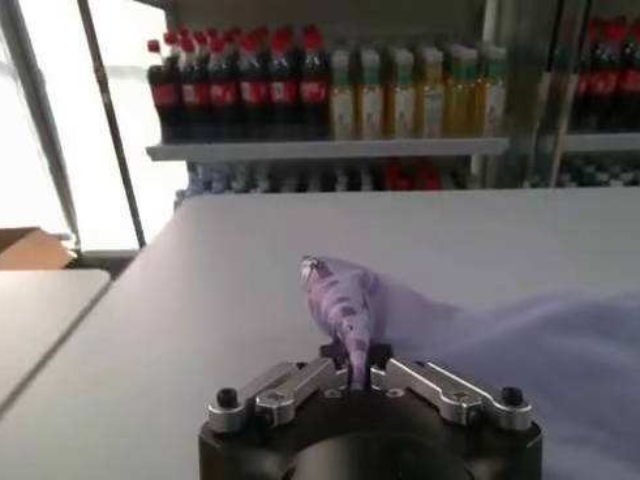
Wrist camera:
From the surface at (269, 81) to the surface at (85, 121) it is 110.2 centimetres.
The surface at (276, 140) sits 106.2 centimetres from the camera.
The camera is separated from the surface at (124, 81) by 153.8 centimetres.
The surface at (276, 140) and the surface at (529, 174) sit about 60.0 centimetres from each other.
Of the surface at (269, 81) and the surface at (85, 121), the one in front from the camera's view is the surface at (269, 81).
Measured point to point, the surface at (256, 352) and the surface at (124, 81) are 152.8 centimetres apart.
